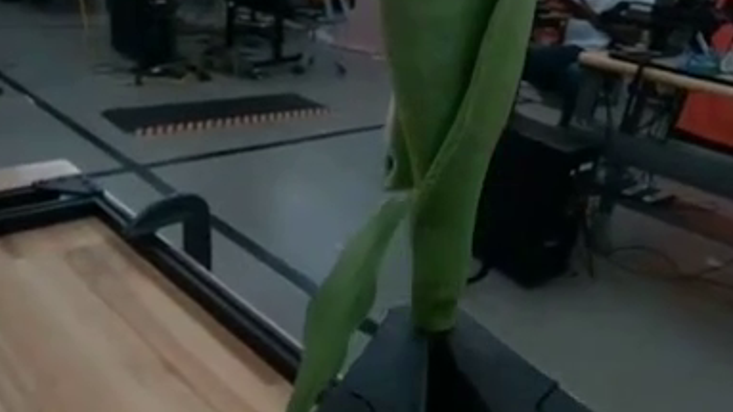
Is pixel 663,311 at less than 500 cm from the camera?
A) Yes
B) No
A) Yes
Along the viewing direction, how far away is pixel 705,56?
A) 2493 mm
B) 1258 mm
A) 2493 mm
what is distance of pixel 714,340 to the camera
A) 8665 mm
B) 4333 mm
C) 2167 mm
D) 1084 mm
C) 2167 mm
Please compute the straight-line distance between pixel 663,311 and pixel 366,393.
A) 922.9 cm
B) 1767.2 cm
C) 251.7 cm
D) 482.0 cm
C) 251.7 cm
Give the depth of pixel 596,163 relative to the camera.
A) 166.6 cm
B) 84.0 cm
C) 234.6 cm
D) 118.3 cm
C) 234.6 cm
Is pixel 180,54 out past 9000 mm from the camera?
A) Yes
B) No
B) No
